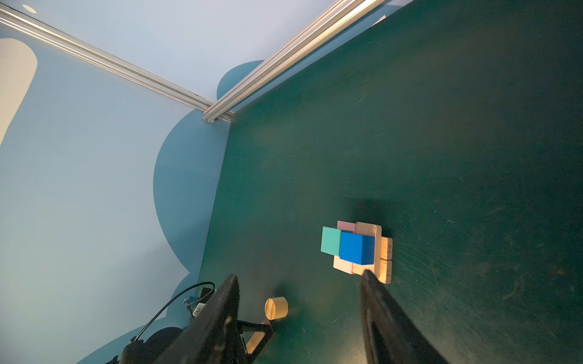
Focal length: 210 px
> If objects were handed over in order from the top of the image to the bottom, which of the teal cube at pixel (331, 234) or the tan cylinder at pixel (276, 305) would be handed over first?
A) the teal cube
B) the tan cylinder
A
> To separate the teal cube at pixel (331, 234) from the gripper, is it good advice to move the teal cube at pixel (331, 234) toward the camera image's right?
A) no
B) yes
B
